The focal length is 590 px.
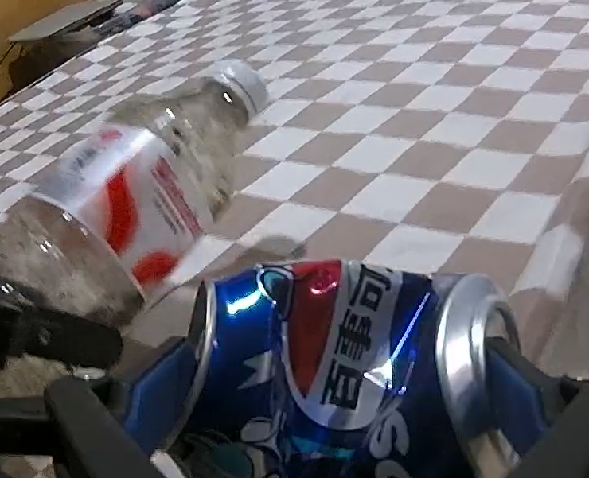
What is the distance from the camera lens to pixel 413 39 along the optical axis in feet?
1.690

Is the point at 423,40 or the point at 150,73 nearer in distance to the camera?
the point at 423,40

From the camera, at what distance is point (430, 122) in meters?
0.384

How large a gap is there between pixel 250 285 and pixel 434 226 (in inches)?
7.15

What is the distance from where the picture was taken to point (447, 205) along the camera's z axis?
306mm

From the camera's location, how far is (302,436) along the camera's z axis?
0.116m

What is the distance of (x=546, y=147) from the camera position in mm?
324

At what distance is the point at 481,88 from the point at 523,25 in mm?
137

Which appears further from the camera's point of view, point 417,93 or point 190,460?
point 417,93

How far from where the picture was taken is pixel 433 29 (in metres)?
0.525

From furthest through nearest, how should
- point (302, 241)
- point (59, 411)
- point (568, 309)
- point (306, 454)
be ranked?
point (302, 241) → point (568, 309) → point (306, 454) → point (59, 411)

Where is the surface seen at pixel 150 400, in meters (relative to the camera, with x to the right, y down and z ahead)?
(-0.028, 0.031, 0.108)

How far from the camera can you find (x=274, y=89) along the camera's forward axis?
50.0 centimetres

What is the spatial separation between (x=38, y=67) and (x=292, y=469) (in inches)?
54.58

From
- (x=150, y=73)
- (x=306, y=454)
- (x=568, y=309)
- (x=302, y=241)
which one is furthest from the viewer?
(x=150, y=73)

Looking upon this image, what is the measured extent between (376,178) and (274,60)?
270 millimetres

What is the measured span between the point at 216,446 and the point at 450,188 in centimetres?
23.3

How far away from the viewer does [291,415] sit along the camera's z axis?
0.118m

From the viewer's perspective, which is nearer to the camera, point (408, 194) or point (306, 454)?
point (306, 454)

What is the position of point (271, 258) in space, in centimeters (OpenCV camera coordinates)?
(-1.2, 1.0, 31.1)

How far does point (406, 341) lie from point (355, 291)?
0.051ft

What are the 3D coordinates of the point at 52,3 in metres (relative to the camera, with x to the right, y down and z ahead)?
(-0.598, -0.560, 1.277)

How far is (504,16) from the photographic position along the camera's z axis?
0.509 m
